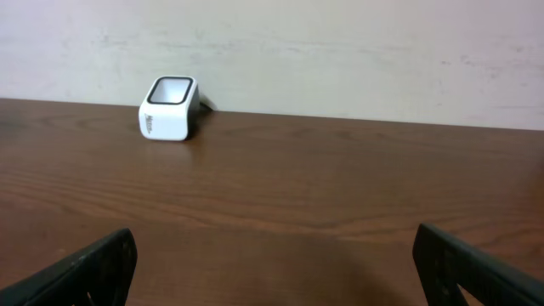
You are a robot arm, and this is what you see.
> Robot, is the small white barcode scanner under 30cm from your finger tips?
no
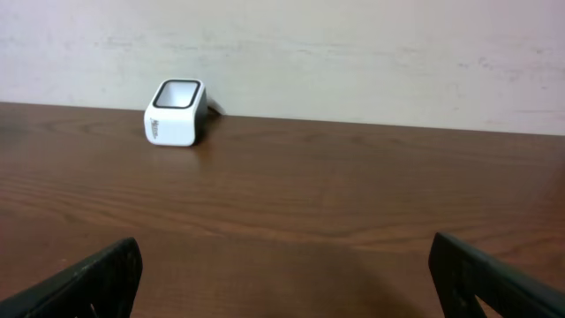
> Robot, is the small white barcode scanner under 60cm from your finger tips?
yes
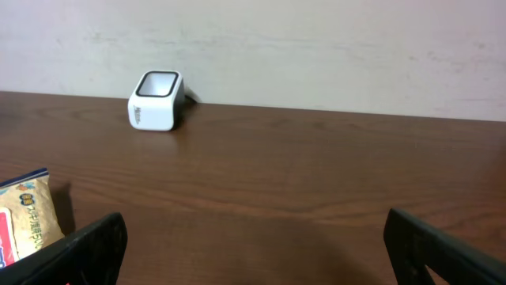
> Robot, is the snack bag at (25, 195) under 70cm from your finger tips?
yes
